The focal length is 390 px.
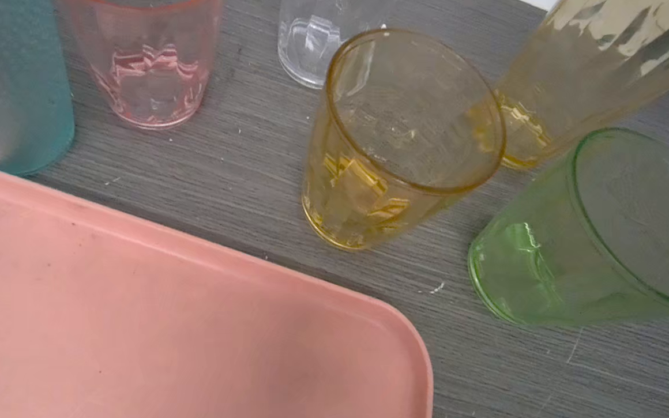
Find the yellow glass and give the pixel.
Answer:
(639, 18)

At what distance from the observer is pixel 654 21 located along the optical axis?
21.0cm

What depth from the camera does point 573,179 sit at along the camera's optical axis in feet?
0.603

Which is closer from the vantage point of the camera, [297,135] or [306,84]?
[297,135]

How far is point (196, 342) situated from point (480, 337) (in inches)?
6.48

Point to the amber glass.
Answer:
(400, 138)

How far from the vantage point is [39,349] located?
0.530 feet

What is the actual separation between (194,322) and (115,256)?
0.175 feet

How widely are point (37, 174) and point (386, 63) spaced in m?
0.197

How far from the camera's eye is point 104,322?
6.91 inches

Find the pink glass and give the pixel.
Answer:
(136, 5)

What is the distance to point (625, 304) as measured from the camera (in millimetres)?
183

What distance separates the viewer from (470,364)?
0.764ft

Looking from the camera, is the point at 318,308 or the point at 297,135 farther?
the point at 297,135

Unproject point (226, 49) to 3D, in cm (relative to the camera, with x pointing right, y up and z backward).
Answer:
(-8.0, 10.8, -27.4)

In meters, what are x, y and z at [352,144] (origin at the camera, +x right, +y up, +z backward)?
(0.006, 0.024, -0.156)

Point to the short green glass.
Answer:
(604, 227)

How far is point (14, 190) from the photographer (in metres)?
0.181

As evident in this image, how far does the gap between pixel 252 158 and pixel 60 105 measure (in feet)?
0.353

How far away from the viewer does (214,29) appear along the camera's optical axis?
191 mm

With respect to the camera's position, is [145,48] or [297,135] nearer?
[145,48]
